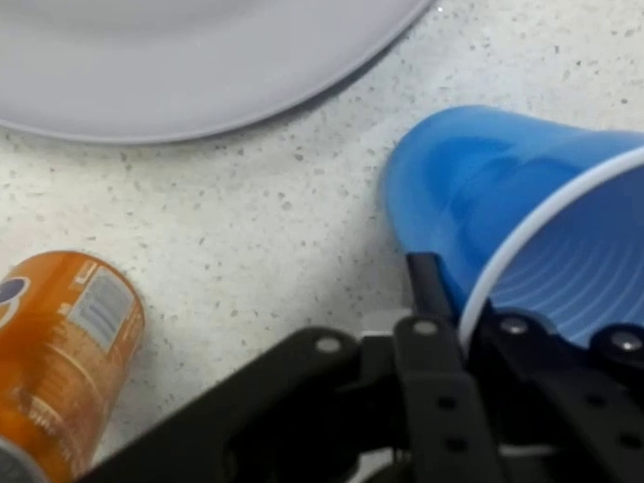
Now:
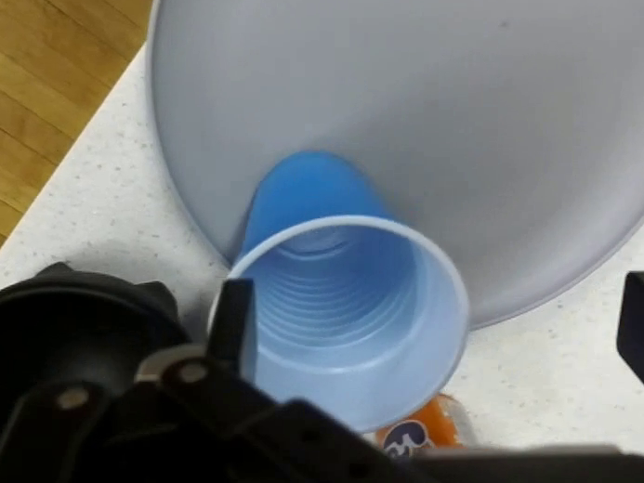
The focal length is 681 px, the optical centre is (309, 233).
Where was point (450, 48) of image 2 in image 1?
out of view
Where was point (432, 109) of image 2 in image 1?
out of view
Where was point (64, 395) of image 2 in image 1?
on the gripper
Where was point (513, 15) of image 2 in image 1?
out of view
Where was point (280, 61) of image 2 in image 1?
out of view
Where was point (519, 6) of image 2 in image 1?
out of view
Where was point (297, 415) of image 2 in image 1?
on the gripper
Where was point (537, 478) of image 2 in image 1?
on the gripper
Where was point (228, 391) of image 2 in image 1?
on the gripper
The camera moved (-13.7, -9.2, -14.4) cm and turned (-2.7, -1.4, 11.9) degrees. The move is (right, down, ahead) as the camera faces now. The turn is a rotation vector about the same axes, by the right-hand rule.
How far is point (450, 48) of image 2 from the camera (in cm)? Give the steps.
In image 1: out of view, so can't triangulate
Estimated depth ≈ 31.9 cm
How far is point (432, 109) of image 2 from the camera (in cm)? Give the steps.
In image 1: out of view, so can't triangulate
Estimated depth ≈ 33.1 cm
